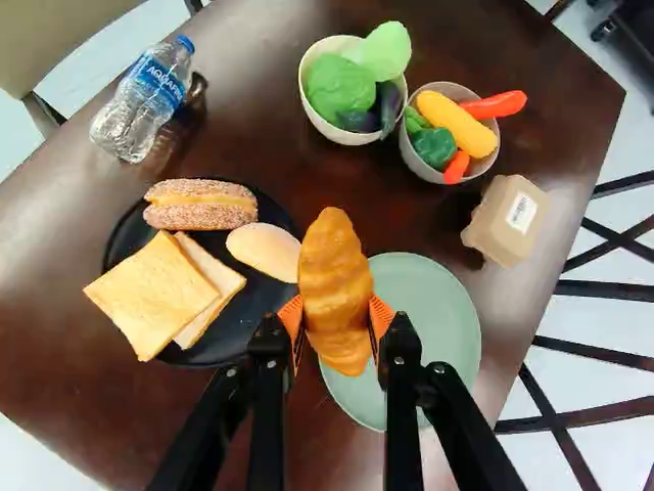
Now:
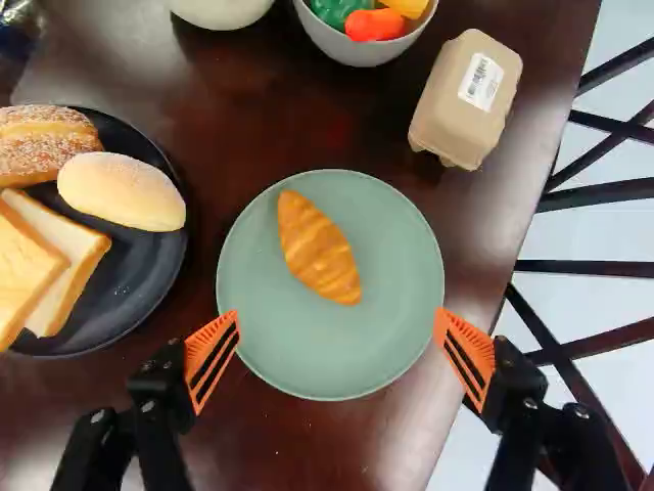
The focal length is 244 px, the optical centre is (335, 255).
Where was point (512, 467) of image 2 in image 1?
on the gripper
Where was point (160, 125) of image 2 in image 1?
[291, 202]
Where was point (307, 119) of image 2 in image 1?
[392, 212]
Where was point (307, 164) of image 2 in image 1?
[388, 244]
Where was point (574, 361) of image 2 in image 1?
[569, 428]
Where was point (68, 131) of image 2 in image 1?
[245, 205]
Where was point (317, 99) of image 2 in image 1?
[400, 199]
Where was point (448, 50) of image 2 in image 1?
[498, 183]
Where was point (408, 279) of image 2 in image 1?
[453, 343]
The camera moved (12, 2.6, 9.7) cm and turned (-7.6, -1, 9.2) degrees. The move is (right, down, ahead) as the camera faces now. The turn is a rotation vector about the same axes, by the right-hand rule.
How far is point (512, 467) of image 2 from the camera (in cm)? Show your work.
Same point in image 1: it moves with the camera, so can't triangulate
Depth by eye ~ 8.0 cm
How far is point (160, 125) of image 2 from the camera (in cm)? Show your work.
Same point in image 1: (291, 202)
Lens distortion: small
Corrected for the turn = (291, 202) rotated by (7.6, 1, -9.2) degrees = (283, 175)
Shift in x = 283 - 160 = 123 px
Pixels from centre = 283 - 335 = -52 px
Depth = (focal length * move right - pixels from centre * move ahead) / shift = (244 * 12 - (-52) * 9.7) / 123 = (2928 - (-504.4)) / 123 = 3432.4 / 123 = 27.9 cm
